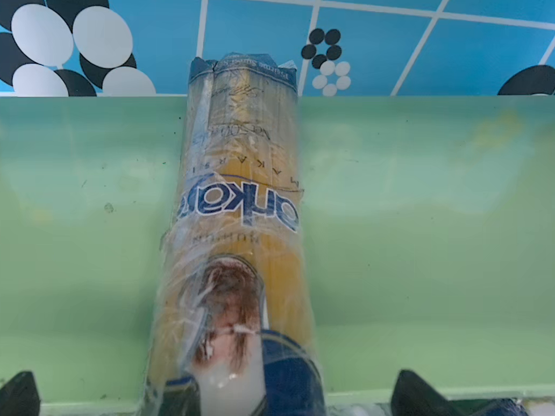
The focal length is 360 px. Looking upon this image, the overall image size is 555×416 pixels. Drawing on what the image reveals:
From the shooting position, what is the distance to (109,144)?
21.8 cm

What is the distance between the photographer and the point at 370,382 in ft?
0.513

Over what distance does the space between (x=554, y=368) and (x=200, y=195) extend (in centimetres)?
15.9

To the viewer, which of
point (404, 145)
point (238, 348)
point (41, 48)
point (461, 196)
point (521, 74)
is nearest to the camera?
point (238, 348)

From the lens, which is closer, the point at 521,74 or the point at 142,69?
the point at 142,69

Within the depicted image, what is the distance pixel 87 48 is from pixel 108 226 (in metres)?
0.222

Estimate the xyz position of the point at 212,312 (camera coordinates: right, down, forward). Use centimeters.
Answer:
(-2.3, 3.3, 12.5)

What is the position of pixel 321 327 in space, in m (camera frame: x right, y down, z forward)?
(0.017, 0.047, 0.166)

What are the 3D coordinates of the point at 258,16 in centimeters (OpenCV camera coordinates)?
(-1.8, -16.2, 31.9)

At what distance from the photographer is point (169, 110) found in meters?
0.247

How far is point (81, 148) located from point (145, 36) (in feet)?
0.508

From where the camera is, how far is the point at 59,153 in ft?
0.675

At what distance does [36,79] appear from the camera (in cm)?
32.4

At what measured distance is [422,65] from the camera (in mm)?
378

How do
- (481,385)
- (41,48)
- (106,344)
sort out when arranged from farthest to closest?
(41,48) > (481,385) > (106,344)

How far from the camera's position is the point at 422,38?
0.358m

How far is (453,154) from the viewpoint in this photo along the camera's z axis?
257 mm

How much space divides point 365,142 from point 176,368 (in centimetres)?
18.8

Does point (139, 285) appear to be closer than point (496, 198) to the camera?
Yes

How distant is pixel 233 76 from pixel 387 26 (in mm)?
192

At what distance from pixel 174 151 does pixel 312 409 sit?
0.516 feet

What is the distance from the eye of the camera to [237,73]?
223 millimetres

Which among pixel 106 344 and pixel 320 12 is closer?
pixel 106 344
